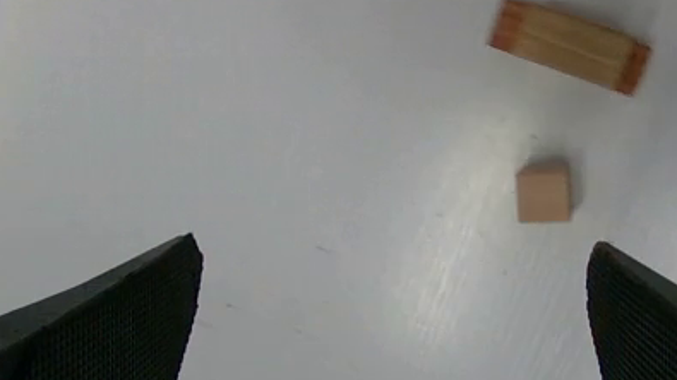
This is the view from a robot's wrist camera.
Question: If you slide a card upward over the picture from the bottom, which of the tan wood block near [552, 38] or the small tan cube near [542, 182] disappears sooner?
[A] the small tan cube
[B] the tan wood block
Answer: A

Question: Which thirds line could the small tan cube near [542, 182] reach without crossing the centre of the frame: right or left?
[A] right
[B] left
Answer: A

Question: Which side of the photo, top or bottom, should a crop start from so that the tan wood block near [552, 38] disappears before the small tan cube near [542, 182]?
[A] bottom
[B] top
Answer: B

